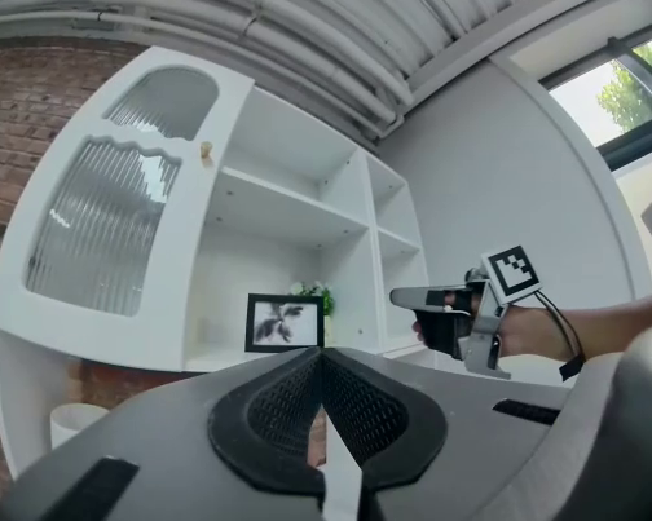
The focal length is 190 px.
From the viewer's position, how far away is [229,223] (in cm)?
47.7

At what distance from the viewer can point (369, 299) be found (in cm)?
48.9

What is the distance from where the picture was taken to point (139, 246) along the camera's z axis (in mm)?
194

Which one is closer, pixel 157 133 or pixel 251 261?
pixel 157 133

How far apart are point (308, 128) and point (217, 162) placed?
388 mm

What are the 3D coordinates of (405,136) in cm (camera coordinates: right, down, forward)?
(60.0, -91.4, 124.9)

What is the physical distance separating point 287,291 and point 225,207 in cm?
30.4

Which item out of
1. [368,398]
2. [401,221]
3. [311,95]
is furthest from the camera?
[311,95]

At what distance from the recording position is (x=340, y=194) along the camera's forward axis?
667 mm

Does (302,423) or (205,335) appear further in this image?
(205,335)

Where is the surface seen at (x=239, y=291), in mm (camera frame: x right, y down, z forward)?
(-233, 86, 500)

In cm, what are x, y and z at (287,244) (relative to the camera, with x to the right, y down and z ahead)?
(-12.4, -5.0, 62.5)

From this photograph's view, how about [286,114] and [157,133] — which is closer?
[157,133]

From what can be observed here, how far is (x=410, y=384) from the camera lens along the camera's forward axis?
0.226 ft

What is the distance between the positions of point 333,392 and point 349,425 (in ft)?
0.065

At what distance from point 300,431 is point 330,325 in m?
0.479

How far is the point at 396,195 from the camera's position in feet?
2.725

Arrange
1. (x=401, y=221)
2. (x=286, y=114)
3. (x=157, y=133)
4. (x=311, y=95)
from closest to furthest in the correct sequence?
(x=157, y=133), (x=286, y=114), (x=401, y=221), (x=311, y=95)

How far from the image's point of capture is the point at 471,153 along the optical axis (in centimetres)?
87.0

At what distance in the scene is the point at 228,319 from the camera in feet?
1.519

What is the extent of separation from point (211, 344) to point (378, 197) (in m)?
0.872

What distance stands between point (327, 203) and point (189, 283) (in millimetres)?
586

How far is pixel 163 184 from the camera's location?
226 millimetres
